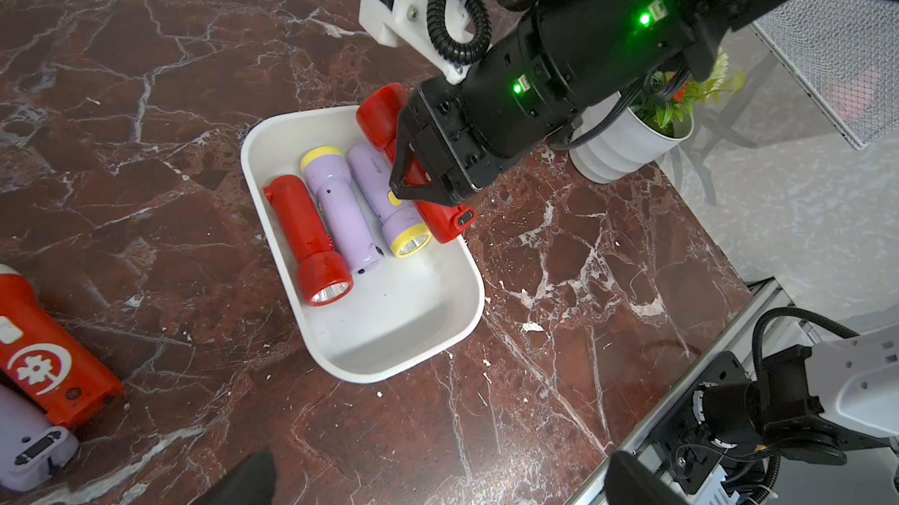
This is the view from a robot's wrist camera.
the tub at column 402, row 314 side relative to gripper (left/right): left
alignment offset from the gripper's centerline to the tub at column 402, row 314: 3.7 centimetres to the left, 10.7 centimetres down
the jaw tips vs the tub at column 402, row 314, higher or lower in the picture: lower
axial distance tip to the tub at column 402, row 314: 23.8 centimetres
